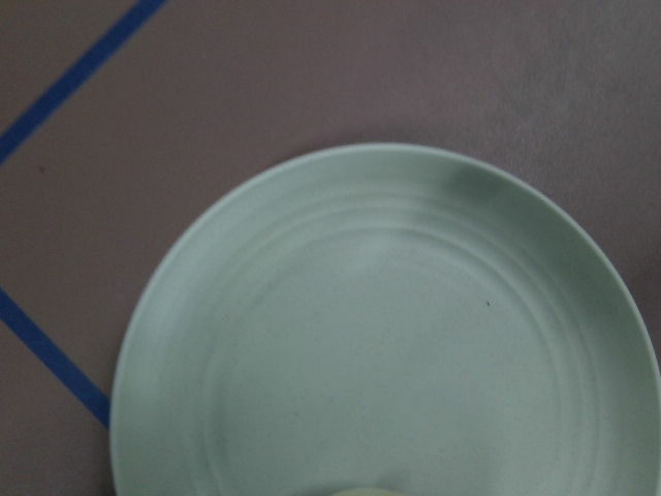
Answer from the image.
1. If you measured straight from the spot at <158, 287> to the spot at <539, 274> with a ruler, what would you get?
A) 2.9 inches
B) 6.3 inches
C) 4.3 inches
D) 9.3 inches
B) 6.3 inches
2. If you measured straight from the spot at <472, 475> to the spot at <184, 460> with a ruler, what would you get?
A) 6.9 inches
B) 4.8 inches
B) 4.8 inches
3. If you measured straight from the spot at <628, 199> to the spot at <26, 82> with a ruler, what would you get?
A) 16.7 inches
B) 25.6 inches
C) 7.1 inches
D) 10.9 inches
D) 10.9 inches
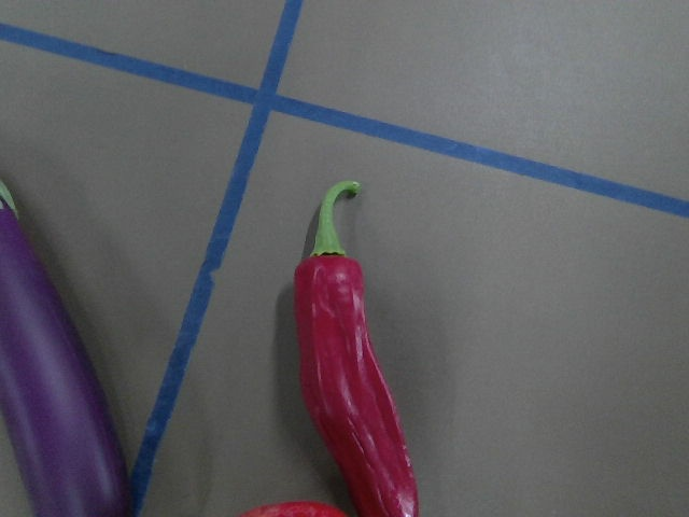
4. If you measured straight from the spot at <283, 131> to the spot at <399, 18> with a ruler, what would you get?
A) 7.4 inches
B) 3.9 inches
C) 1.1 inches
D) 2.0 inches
B) 3.9 inches
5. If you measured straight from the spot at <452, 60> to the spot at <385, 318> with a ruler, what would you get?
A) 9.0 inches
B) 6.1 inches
B) 6.1 inches
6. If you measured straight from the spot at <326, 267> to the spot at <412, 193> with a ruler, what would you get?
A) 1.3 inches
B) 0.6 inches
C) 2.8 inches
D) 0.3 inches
C) 2.8 inches
